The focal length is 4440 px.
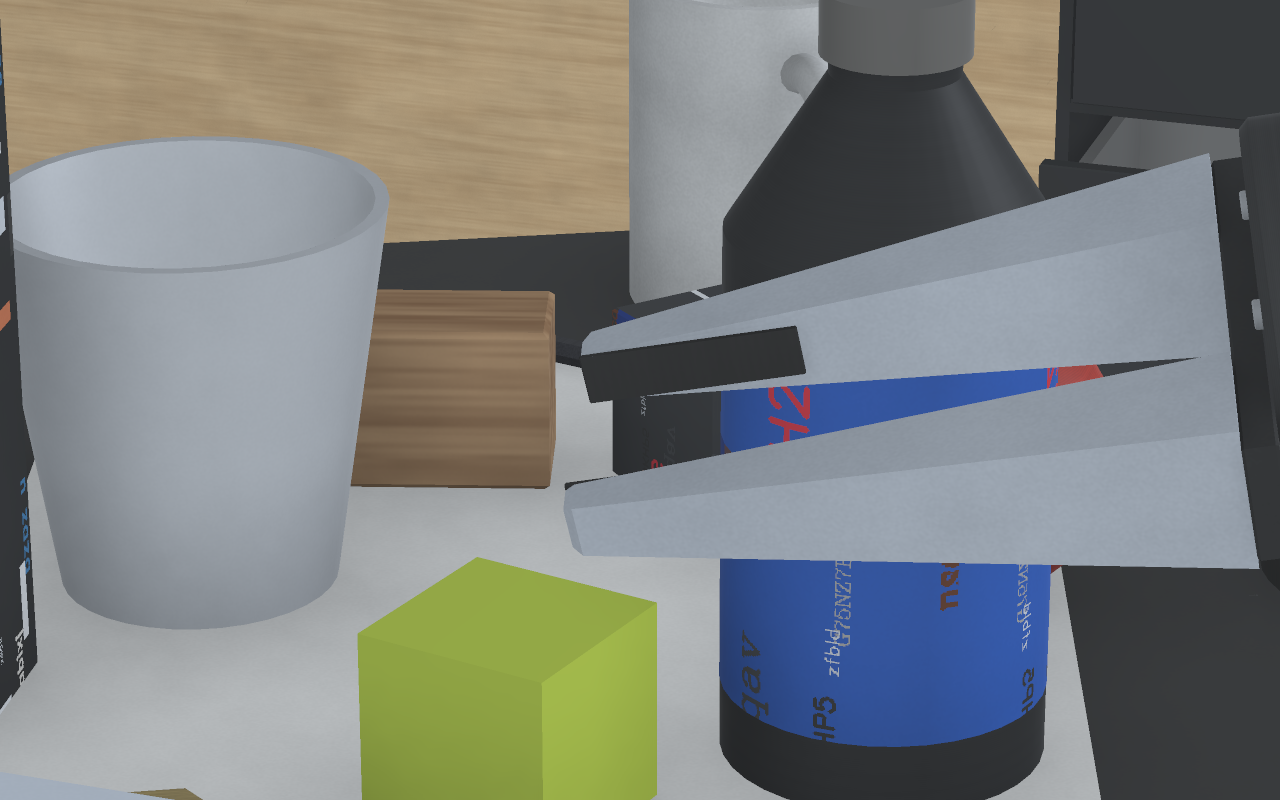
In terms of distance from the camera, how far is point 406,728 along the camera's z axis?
85.8 cm

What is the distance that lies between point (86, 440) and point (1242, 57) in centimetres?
176.0

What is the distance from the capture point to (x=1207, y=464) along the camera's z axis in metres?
0.708

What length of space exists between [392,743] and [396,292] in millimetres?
199

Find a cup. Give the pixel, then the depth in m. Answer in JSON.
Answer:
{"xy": [196, 368], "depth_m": 0.925}

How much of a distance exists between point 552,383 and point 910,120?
211mm

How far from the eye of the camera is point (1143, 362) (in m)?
1.056

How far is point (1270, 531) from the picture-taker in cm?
71.1

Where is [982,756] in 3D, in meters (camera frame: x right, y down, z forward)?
(0.068, 0.071, 0.879)

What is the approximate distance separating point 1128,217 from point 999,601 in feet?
0.417

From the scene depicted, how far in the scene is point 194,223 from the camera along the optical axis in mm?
996

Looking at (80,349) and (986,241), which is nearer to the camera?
(986,241)

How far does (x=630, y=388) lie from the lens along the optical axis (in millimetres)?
779

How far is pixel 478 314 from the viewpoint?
3.362ft

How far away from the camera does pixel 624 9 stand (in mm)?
3472

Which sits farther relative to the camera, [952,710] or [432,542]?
[432,542]

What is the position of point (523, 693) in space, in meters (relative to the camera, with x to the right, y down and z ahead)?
(-0.022, 0.056, 0.840)
